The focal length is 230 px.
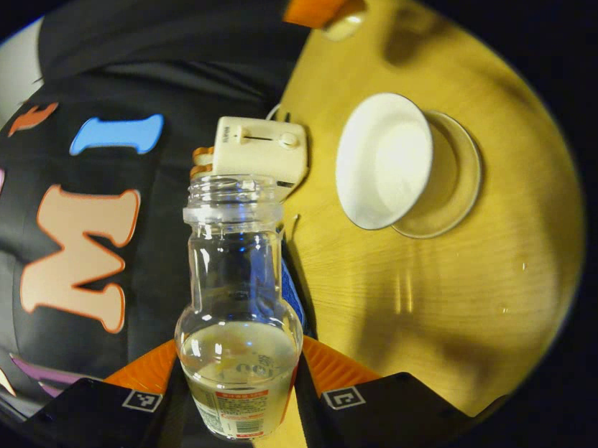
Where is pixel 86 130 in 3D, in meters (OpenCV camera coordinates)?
(-0.559, -0.329, 0.384)

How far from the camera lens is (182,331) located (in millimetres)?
84

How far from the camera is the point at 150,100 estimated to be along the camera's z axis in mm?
468

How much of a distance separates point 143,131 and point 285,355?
63.1 centimetres

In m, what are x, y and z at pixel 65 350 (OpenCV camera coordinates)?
(-0.471, 0.310, 0.214)

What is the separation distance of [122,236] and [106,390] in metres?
0.420

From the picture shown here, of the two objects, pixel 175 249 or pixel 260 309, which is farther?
pixel 175 249

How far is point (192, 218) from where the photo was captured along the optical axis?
8.3 cm

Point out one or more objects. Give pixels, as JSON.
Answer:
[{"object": "clear water bottle", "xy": [238, 299]}, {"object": "open teacup", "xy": [382, 161]}]

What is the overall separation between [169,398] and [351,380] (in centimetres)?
8.1

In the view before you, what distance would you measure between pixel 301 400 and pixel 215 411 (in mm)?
46

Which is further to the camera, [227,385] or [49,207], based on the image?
[49,207]

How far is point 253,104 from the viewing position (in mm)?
538

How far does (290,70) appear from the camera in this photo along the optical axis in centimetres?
51.7

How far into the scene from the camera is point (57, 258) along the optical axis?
0.267 meters

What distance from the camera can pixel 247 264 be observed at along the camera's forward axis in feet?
0.289

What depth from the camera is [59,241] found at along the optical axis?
27.9cm

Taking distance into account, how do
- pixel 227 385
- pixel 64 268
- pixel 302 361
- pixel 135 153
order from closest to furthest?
1. pixel 227 385
2. pixel 302 361
3. pixel 64 268
4. pixel 135 153
